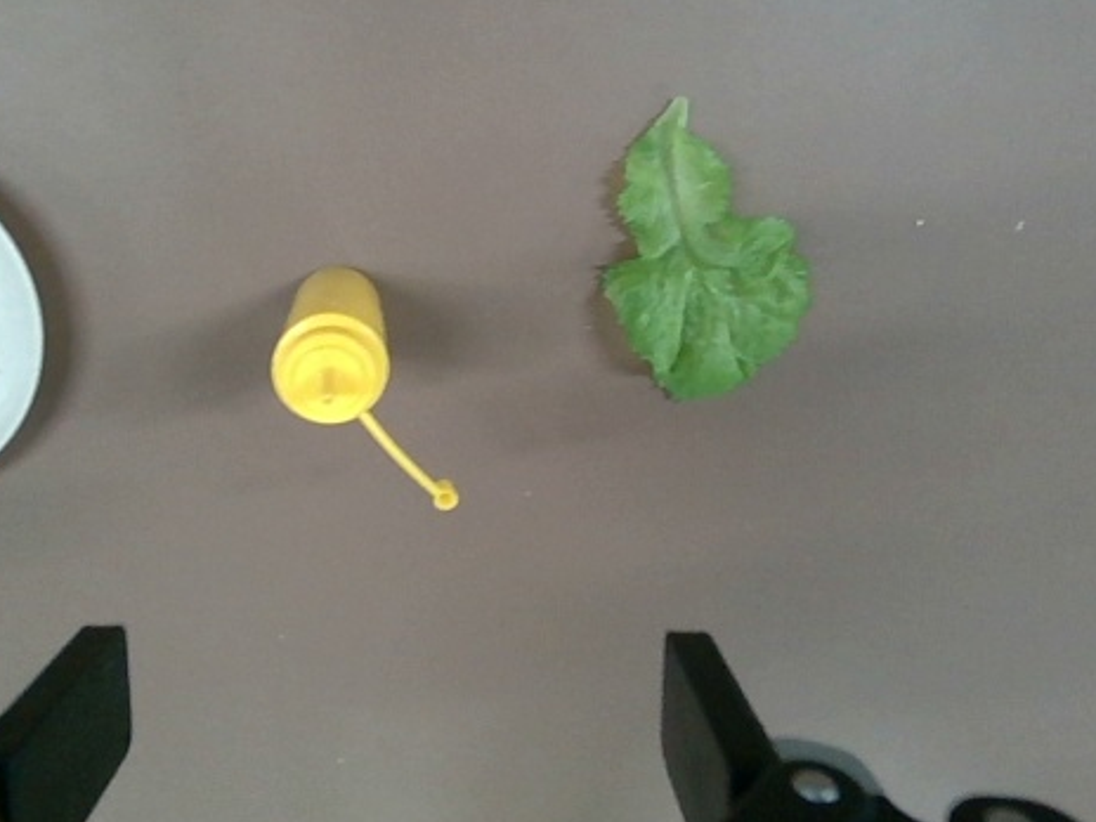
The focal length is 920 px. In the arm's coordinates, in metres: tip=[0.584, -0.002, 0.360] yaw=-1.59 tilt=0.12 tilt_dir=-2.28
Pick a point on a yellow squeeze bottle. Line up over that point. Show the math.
Yellow squeeze bottle: at (329, 369)
Going straight down, the gripper lands at: (382, 363)
Error right in the picture ≈ -0.022 m
Error up in the picture ≈ 0.001 m
Picture right, in the arm's axes = (cos(yaw), sin(yaw)) = (cos(-1.59), sin(-1.59)) = (-0.019, -1.000)
Picture up, in the arm's axes = (-sin(yaw), cos(yaw)) = (1.000, -0.019)
Move = error right * picture right + error up * picture up = -0.022 * (-0.019, -1.000) + 0.001 * (1.000, -0.019) = (0.001, 0.022) m
Target = tip + move = (0.584, -0.002) + (0.001, 0.022) = (0.585, 0.020) m
Length of the move = sqrt(0.001^2 + 0.022^2) = 0.022 m
Lined up before the move (within 0.02 m)? 0.022 >= 0.02, so no
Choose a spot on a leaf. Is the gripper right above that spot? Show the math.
Leaf: at (712, 294)
Going straight down, the gripper lands at: (382, 363)
Error right in the picture ≈ 0.190 m
Error up in the picture ≈ 0.003 m
Picture right, in the arm's axes = (cos(yaw), sin(yaw)) = (cos(-1.59), sin(-1.59)) = (-0.019, -1.000)
Picture up, in the arm's axes = (-sin(yaw), cos(yaw)) = (1.000, -0.019)
Move = error right * picture right + error up * picture up = 0.190 * (-0.019, -1.000) + 0.003 * (1.000, -0.019) = (-0.001, -0.190) m
Target = tip + move = (0.584, -0.002) + (-0.001, -0.190) = (0.583, -0.192) m
Length of the move = sqrt((-0.001)^2 + (-0.190)^2) = 0.190 m
Lined up (within 0.02 m)? 0.190 >= 0.02, so no
